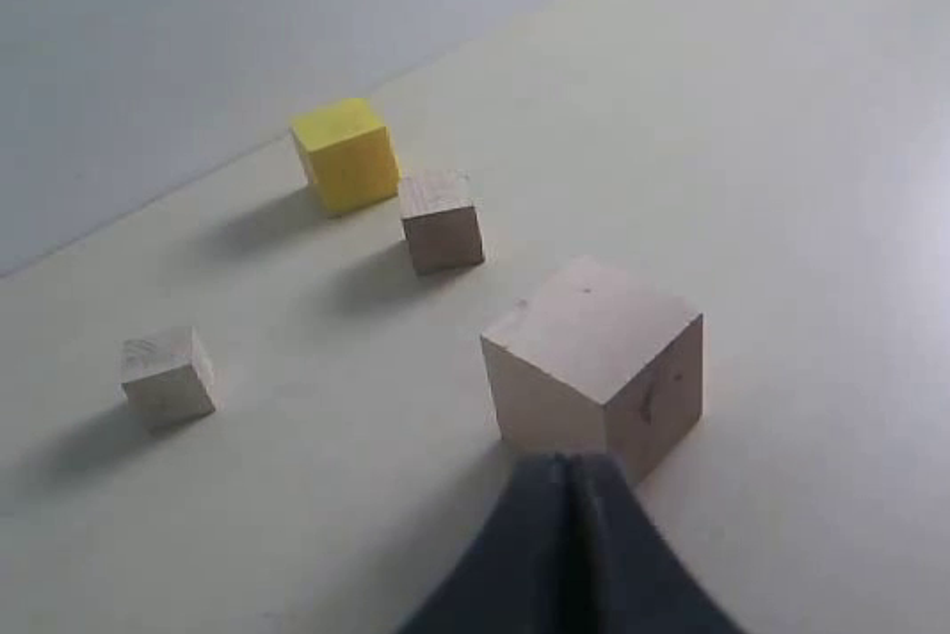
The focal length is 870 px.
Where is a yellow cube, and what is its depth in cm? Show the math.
Pixel: (346, 155)
Endpoints: (329, 106), (367, 207)
Span in pixels = sqrt((367 - 329)^2 + (207 - 106)^2) = 108 px
True span ≈ 8.2 cm
Distance = focal length * true span / span in pixels = 870 * 8.2 / 108 = 66.1 cm
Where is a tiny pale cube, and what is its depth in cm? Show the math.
Pixel: (168, 378)
Endpoints: (154, 334), (179, 423)
Span in pixels = sqrt((179 - 154)^2 + (423 - 334)^2) = 92 px
True span ≈ 5.4 cm
Distance = focal length * true span / span in pixels = 870 * 5.4 / 92 = 51.1 cm
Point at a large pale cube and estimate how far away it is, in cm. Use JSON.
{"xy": [593, 365], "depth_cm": 40.9}
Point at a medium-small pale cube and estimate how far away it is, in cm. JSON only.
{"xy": [442, 218], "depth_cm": 57.8}
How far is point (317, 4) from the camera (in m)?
0.75
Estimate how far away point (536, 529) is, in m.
0.09
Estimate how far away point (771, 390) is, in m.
0.49
